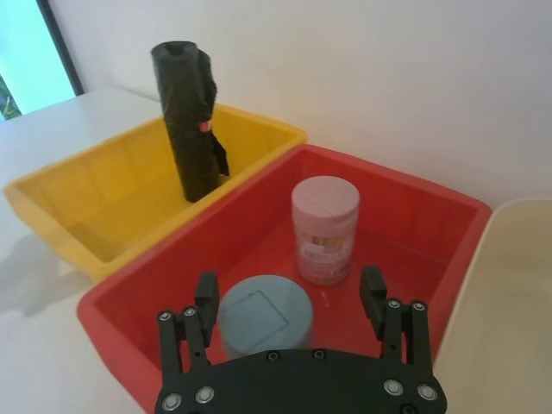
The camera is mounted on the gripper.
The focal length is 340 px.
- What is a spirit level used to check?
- It is used to check whether a surface is perfectly horizontal or vertical.
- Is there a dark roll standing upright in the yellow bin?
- Yes, there is.
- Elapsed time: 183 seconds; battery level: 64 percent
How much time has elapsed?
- The elapsed time is 183 seconds.
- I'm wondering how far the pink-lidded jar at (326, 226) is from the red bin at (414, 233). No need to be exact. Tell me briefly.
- About 0.10 metres apart.
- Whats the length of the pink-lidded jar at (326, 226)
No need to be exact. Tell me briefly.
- Looks like 0.09 metres.
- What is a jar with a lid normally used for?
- It is normally used for storing things and keeping them covered.
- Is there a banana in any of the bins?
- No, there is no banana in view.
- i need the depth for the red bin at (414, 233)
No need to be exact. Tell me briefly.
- The camera is 0.29 metres from the red bin at (414, 233).
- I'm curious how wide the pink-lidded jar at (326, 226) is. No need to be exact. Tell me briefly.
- My estimate is 0.05 metres.
